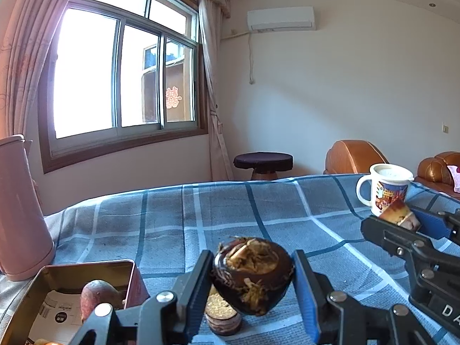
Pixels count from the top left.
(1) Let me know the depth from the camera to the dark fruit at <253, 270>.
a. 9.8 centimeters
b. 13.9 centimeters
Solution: a. 9.8 centimeters
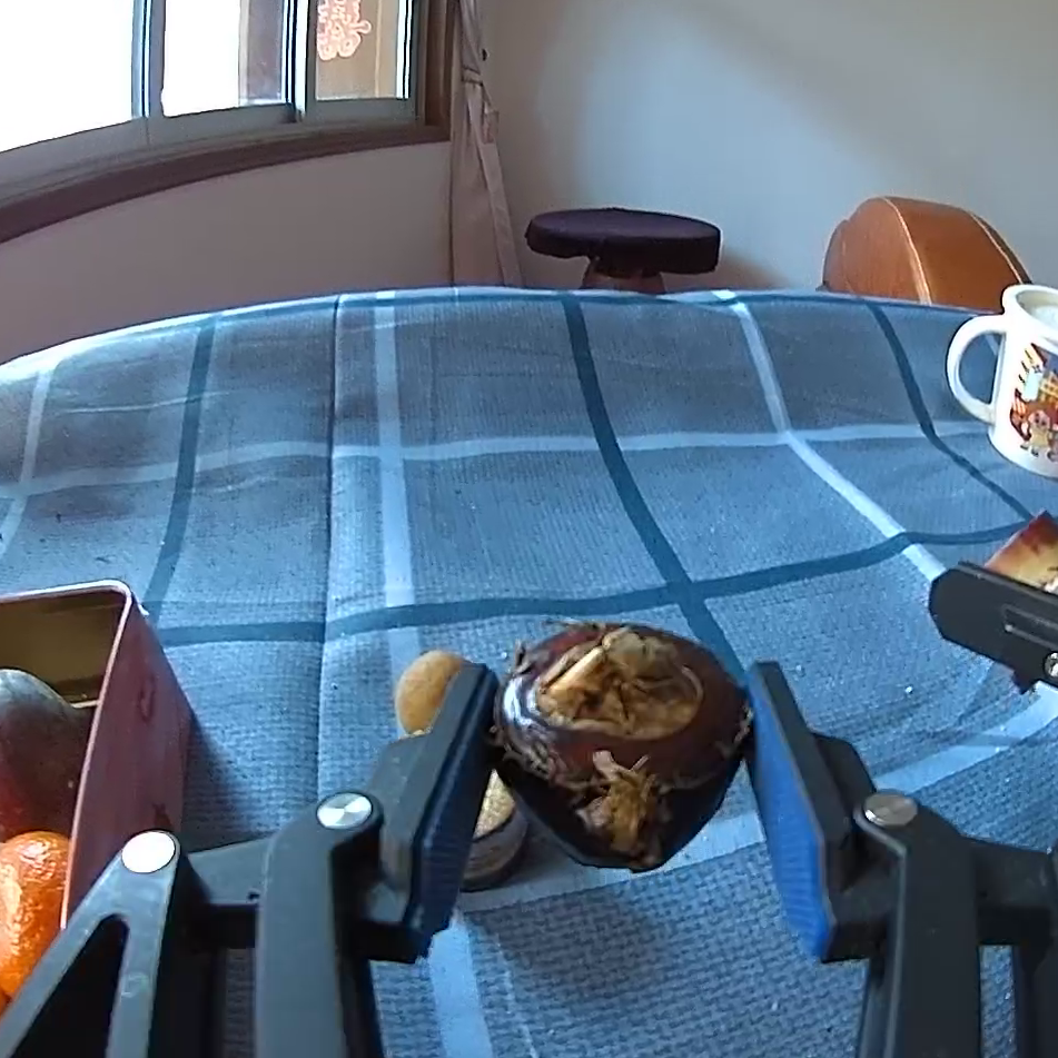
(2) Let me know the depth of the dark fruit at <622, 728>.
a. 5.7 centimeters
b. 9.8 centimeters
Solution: b. 9.8 centimeters
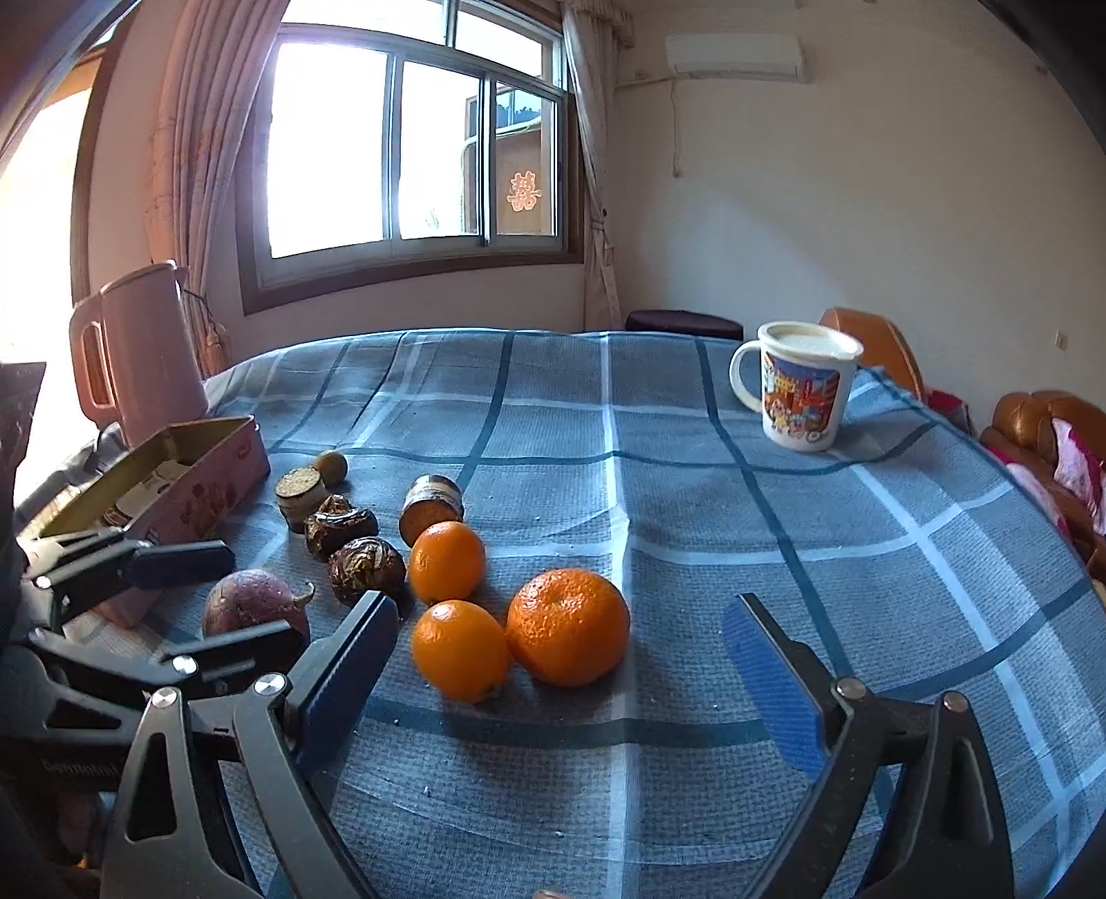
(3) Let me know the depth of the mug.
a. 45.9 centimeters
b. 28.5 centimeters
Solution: b. 28.5 centimeters
